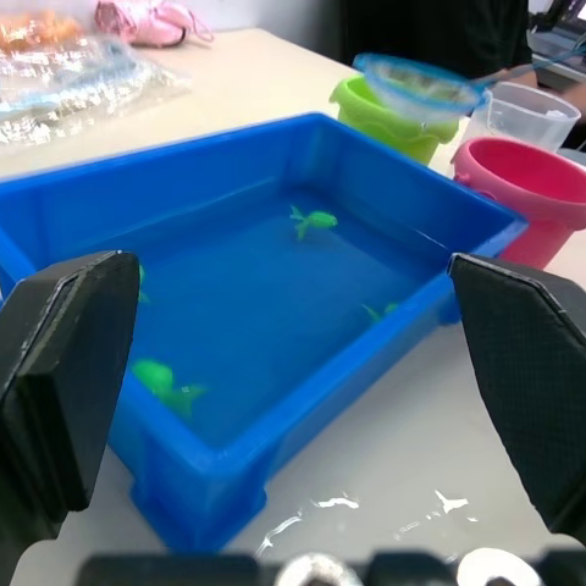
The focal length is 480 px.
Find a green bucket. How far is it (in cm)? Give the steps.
Position in the image: (363, 112)
Edge pixels: (333, 92), (442, 143)
Apparent size = √((442 - 333)² + (143 - 92)²) = 120 px
True size ≈ 10.8 cm
Depth = focal length × true size / apparent size = 480 × 10.8 / 120 = 43.2 cm
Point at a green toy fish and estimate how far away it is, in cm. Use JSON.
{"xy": [154, 375], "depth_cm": 24.0}
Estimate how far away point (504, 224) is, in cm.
33.4
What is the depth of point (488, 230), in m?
0.342
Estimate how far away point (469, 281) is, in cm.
9.2
